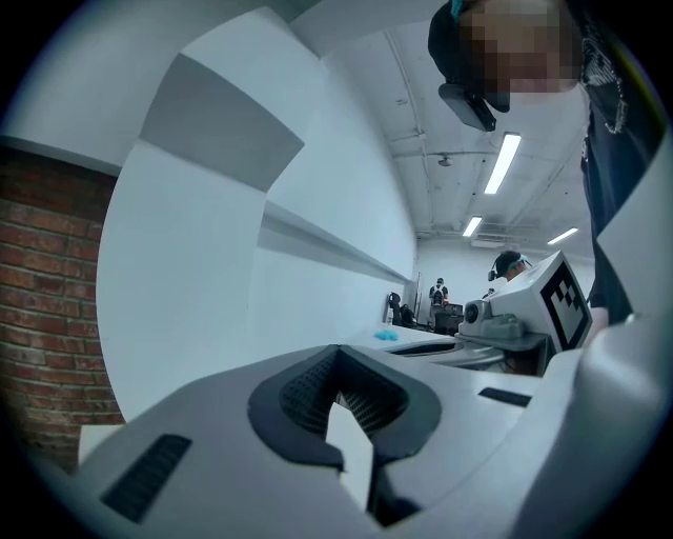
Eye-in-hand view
(1) how far away is the spot at pixel (406, 208) from the camera in this shot
[m] Return JSON.
Solution: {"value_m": 2.85}
(2) Camera distance of the spot at pixel (421, 236)? [m] Return JSON.
Solution: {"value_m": 4.59}
(3) At what distance from the camera does the spot at pixel (412, 278) appear? [m] Return JSON.
Solution: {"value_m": 4.22}
(4) How far is the spot at pixel (410, 295) from where the picture was taken? [m] Return JSON.
Solution: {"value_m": 4.10}
(5) the camera and the spot at pixel (444, 248) less than 3 metres apart? Return JSON.
Solution: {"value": false}
(6) How far does the spot at pixel (279, 276) lie from the point of view of this shot? [m] Return JSON.
Solution: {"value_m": 0.76}
(7) Not the pixel distance, the real one: how far is the spot at pixel (410, 295) from the spot at pixel (444, 248)? [m] Return JSON.
Solution: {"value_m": 1.82}
(8) What depth does the camera see the spot at pixel (237, 235) at? [m] Return JSON.
Solution: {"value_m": 0.40}
